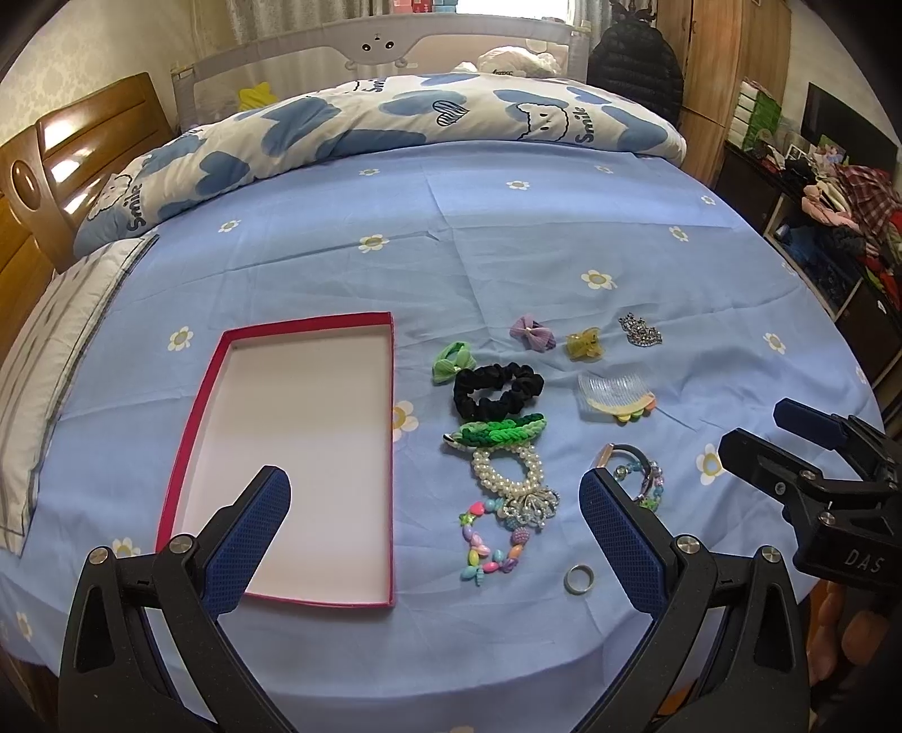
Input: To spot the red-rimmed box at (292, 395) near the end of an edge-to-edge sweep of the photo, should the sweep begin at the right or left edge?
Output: right
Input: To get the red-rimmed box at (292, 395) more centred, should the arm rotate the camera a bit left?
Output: yes
